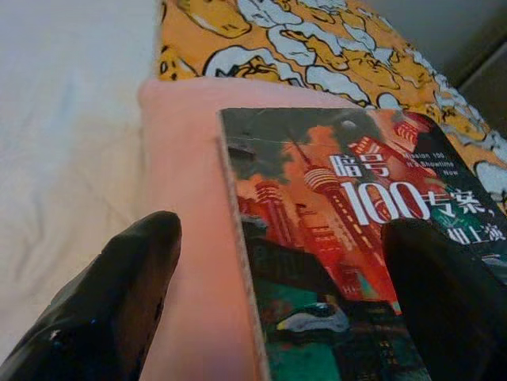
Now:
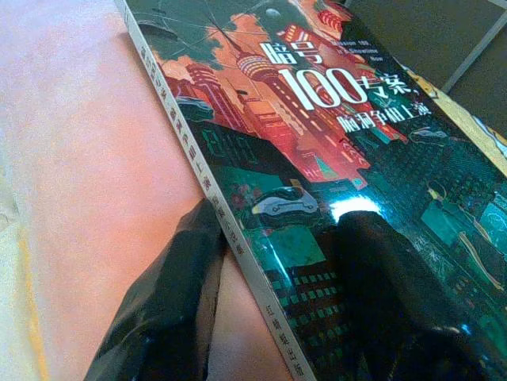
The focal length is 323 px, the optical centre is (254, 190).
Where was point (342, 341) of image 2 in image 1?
out of view
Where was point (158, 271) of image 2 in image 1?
on the gripper
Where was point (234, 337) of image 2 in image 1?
out of view
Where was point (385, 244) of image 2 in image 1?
on the gripper
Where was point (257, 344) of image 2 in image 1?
out of view
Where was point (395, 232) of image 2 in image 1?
on the gripper
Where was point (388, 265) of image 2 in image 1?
on the gripper
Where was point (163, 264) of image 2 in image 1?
on the gripper
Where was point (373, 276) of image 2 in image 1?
on the gripper
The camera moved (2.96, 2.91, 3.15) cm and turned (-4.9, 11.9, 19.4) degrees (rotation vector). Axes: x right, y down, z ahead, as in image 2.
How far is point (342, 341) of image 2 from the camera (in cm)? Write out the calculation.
In image 1: out of view, so can't triangulate
Depth by eye: about 8.1 cm
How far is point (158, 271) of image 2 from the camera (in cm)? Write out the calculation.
In image 1: it moves with the camera, so can't triangulate
Depth by eye: about 6.6 cm
